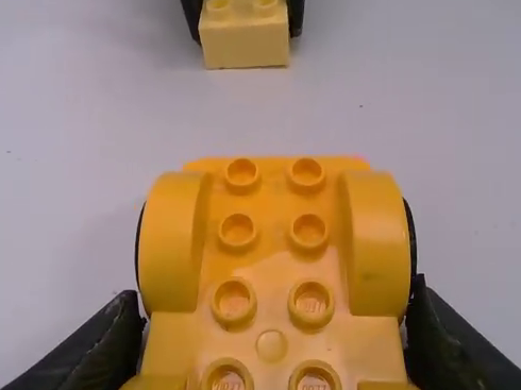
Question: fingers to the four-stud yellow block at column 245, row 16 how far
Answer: About 10.4cm

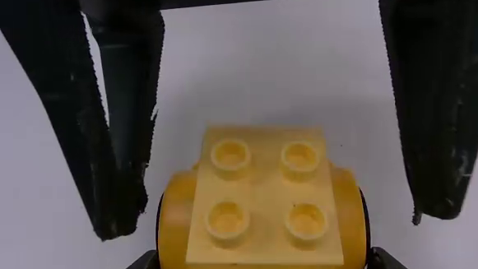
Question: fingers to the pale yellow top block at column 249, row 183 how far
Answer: About 3.2cm

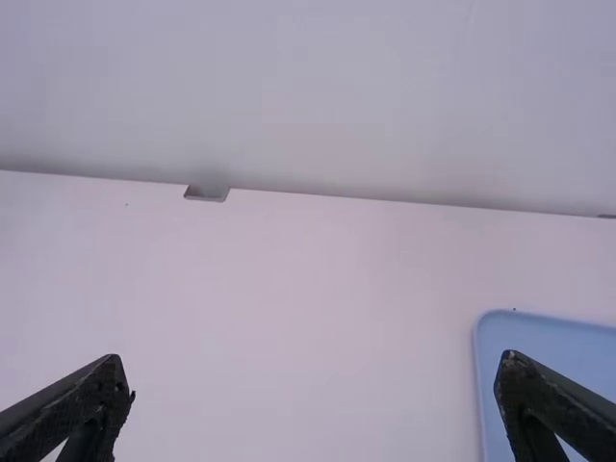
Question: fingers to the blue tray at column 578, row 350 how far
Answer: About 40.8cm

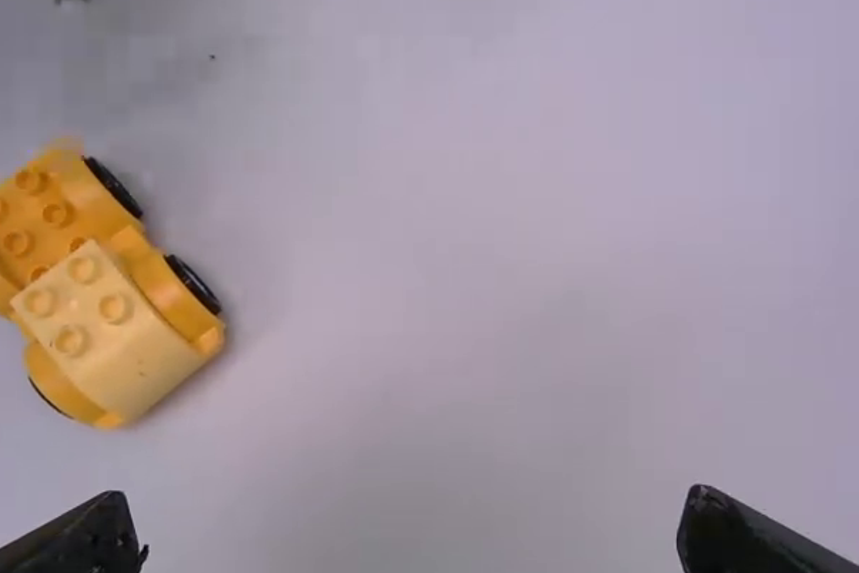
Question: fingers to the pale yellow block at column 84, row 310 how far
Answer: About 13.0cm

